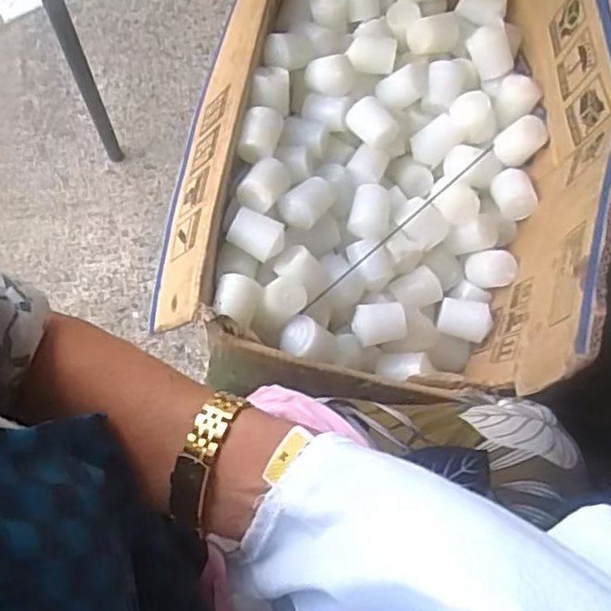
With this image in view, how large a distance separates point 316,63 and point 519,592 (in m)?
0.544

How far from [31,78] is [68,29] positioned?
0.391 meters

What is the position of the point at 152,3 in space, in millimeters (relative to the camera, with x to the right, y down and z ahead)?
(-298, -588, 1180)

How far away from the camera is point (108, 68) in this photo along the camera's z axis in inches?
45.47

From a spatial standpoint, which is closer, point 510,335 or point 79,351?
point 79,351

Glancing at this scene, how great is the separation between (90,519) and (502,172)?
0.541 metres

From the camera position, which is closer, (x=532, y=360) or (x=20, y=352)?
(x=20, y=352)

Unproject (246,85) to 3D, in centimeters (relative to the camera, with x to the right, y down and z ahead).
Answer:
(-5.6, -20.7, 57.9)

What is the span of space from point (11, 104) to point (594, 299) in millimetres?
1071

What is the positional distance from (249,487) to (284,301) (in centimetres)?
30.4

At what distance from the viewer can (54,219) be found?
1047 mm

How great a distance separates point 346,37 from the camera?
653 millimetres

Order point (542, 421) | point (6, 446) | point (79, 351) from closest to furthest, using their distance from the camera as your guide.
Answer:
1. point (6, 446)
2. point (79, 351)
3. point (542, 421)

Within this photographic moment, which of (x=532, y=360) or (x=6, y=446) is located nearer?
(x=6, y=446)

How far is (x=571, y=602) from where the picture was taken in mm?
179

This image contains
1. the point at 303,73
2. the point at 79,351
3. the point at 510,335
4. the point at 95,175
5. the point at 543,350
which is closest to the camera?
the point at 79,351

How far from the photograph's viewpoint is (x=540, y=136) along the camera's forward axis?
0.614m

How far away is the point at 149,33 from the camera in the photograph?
1.167 metres

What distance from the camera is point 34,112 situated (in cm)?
111.5

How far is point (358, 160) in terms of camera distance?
63.2 cm

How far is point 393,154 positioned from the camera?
2.145 ft

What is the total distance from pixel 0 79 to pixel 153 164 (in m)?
0.356

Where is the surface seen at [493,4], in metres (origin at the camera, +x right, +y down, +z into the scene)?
(0.189, -0.305, 0.636)
